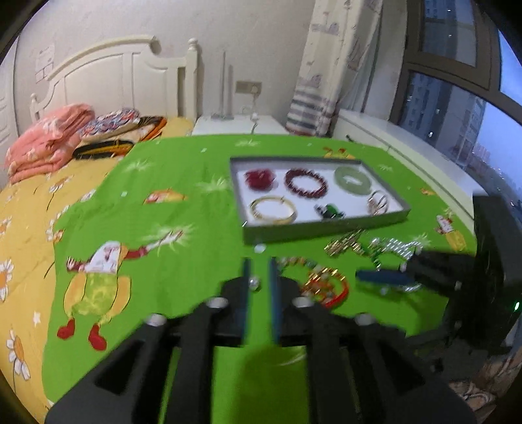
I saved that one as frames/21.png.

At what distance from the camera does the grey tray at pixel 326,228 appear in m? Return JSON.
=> {"estimate_m": 0.243}
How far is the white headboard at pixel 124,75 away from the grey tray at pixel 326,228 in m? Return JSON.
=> {"estimate_m": 1.481}
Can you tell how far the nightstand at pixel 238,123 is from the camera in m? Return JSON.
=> {"estimate_m": 1.096}
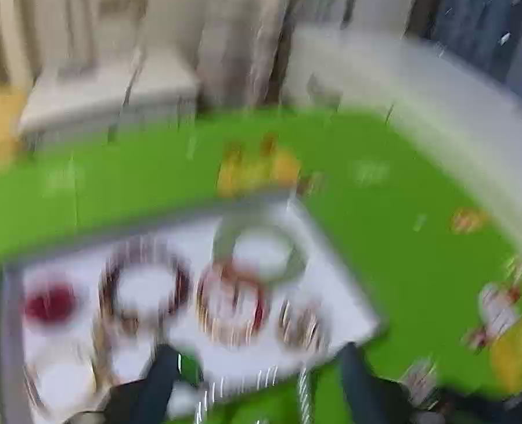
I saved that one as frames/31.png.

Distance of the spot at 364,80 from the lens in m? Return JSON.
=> {"estimate_m": 0.618}
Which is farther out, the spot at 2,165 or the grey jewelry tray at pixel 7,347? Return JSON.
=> {"estimate": "spot at 2,165"}
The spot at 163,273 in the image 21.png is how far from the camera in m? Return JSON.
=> {"estimate_m": 0.192}
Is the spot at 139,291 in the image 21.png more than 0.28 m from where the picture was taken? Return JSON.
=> {"estimate": false}
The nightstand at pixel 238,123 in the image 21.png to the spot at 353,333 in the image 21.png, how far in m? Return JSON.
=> {"estimate_m": 1.197}
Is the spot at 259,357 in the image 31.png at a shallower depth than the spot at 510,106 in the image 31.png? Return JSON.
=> {"estimate": true}
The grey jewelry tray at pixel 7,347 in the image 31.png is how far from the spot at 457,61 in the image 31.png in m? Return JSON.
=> {"estimate_m": 1.084}
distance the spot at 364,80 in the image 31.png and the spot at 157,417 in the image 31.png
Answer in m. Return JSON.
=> {"estimate_m": 0.651}
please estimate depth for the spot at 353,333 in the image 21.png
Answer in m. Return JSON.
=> {"estimate_m": 0.064}
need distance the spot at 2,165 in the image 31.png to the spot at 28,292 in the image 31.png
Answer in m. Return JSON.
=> {"estimate_m": 0.651}
